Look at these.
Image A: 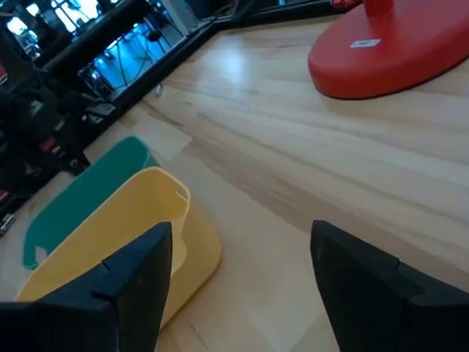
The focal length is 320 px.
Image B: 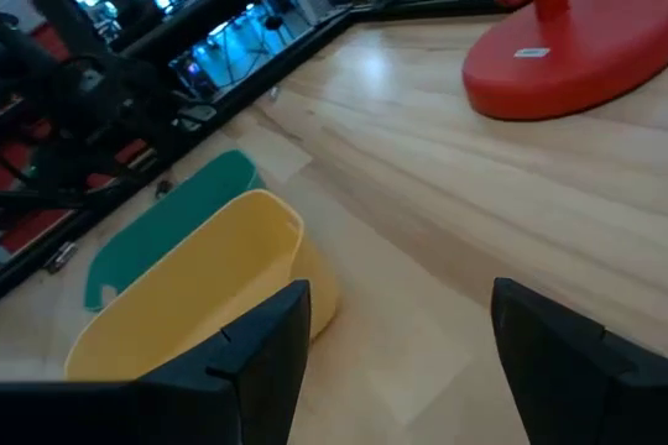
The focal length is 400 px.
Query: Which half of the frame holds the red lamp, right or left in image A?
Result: Right.
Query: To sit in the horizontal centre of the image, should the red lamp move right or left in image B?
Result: Left.
